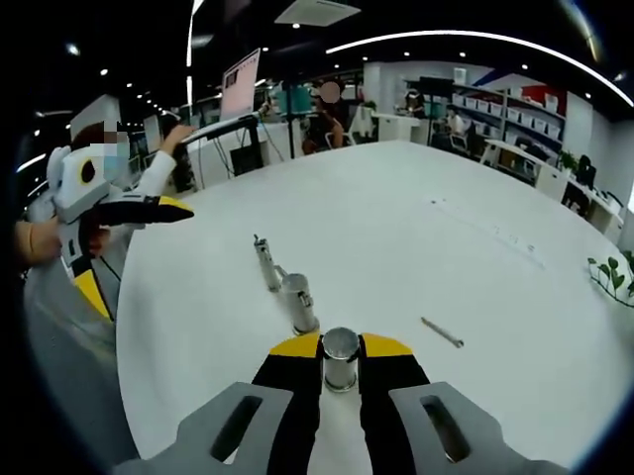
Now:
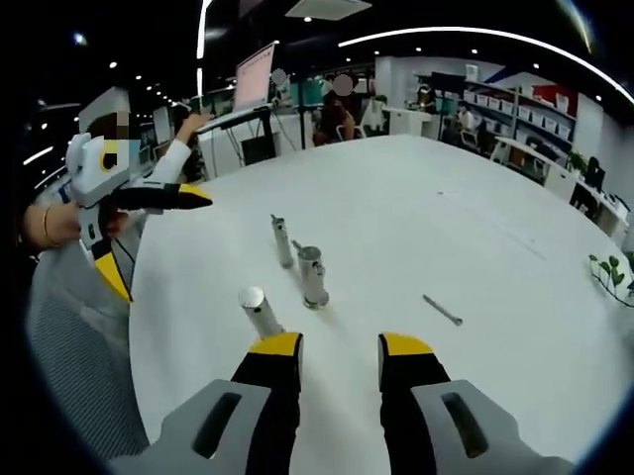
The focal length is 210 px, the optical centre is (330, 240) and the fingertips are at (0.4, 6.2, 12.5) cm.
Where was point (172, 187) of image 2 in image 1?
[152, 200]
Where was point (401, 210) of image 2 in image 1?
[394, 222]
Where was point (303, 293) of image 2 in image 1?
[292, 320]
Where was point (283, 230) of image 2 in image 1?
[266, 252]
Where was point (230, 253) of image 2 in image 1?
[214, 272]
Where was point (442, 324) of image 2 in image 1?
[443, 347]
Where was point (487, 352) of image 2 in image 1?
[489, 371]
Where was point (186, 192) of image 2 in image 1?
[167, 204]
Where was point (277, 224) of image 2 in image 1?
[260, 245]
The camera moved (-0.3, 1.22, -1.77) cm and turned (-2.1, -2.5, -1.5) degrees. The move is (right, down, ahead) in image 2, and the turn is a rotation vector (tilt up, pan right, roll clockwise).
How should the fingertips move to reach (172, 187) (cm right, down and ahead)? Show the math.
Match in image 1: (152, 200)
Lens distortion: too large to triangulate
Depth by eye ≈ 19.2 cm
Right of the camera ≈ -18.9 cm
Down from the camera ≈ -6.4 cm
From the fingertips = (right, down, depth) − fingertips = (-18.9, -6.4, 19.2) − (0.4, 6.2, 12.5) = (-19.3, -12.6, 6.7) cm
Is that point where the fingertips would close? no
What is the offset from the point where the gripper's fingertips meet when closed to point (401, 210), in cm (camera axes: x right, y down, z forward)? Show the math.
Match in image 1: (394, 222)
Lens distortion: small
Without the rotation = (394, 222) rotated by (2.1, 2.5, 1.5) degrees = (405, 216)
Disparity in y = 216 − 210 = 6 px, too small to triangulate
Depth by eye ≈ 33.4 cm
Right of the camera ≈ 11.9 cm
Down from the camera ≈ -5.1 cm
From the fingertips = (right, down, depth) − fingertips = (11.9, -5.1, 33.4) − (0.4, 6.2, 12.5) = (11.5, -11.3, 20.9) cm
Is that point where the fingertips would close? no
